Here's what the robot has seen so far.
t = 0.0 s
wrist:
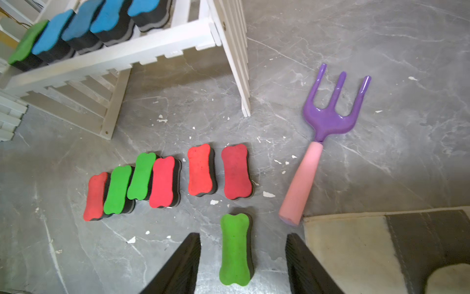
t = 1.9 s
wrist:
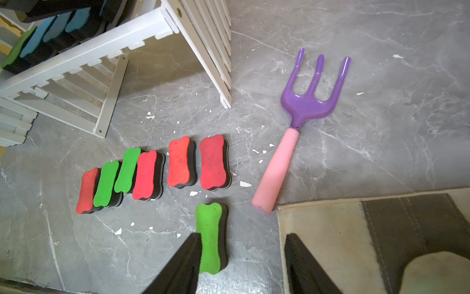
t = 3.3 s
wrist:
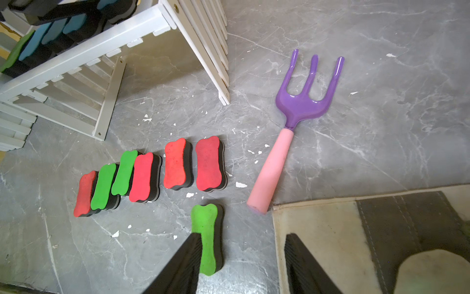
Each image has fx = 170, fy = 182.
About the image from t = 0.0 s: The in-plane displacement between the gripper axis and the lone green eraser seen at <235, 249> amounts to 0.6 cm left and 9.8 cm down.
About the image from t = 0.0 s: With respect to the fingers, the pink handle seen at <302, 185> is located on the right.
